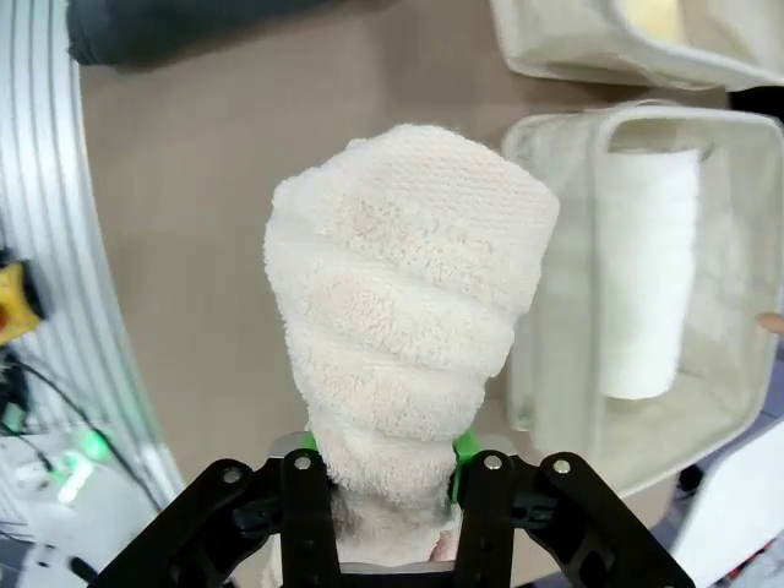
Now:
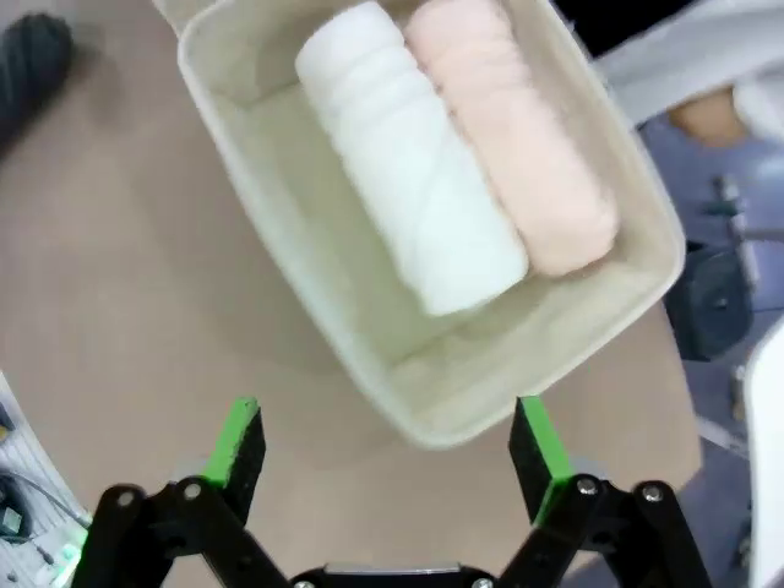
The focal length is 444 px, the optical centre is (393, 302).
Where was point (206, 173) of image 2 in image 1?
hidden
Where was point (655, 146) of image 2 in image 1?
hidden
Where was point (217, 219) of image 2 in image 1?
hidden
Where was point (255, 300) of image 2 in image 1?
hidden
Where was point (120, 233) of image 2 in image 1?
hidden
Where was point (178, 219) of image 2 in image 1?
hidden
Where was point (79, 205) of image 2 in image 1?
[310, 146]
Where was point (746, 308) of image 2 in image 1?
hidden
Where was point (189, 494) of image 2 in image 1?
on the gripper
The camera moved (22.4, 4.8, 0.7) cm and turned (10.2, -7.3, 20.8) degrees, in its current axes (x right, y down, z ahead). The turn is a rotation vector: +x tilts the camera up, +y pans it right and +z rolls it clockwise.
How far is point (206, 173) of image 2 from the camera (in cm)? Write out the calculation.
Match in image 1: hidden, so can't triangulate
Depth by eye: about 32.0 cm
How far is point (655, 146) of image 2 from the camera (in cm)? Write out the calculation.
Match in image 1: hidden, so can't triangulate
Depth by eye: about 116.1 cm
